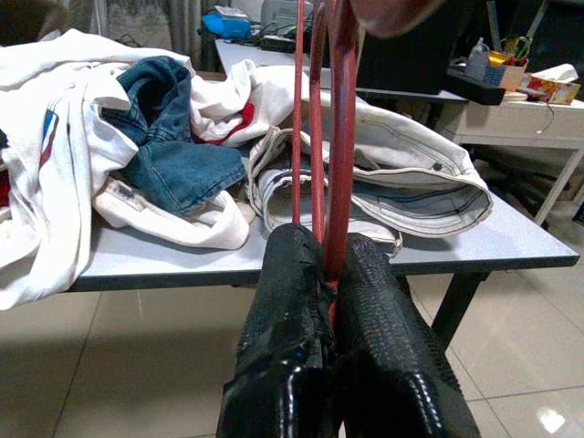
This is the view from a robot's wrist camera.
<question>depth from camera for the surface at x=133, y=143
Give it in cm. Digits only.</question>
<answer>31.2</answer>
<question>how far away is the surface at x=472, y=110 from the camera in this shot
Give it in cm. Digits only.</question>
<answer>103.9</answer>
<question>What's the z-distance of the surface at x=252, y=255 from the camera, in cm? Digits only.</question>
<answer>32.1</answer>
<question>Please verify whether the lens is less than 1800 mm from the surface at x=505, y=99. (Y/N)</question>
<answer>Y</answer>
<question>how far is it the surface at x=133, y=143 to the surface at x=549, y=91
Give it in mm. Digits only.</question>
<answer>1236</answer>
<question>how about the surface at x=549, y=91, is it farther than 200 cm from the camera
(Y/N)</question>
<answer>N</answer>
